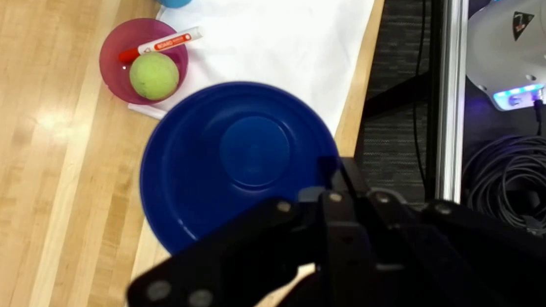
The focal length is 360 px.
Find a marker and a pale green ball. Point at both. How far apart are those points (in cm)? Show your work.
Marker: at (179, 39), depth ~ 47.2 cm
Pale green ball: at (153, 68), depth ~ 47.3 cm
Offset in the image plane ~ 5.2 cm
Depth offset = 47.3 - 47.2 = 0.1 cm
Distance = sqrt(offset in the image plane**2 + depth offset**2) = sqrt(5.2**2 + 0.1**2) = 5.2 cm
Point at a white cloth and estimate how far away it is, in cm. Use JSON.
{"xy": [280, 15], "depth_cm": 54.8}
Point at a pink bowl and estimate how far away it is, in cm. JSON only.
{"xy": [137, 31], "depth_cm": 50.4}
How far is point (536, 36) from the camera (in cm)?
43.5
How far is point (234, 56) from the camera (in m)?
0.543
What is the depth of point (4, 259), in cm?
52.2
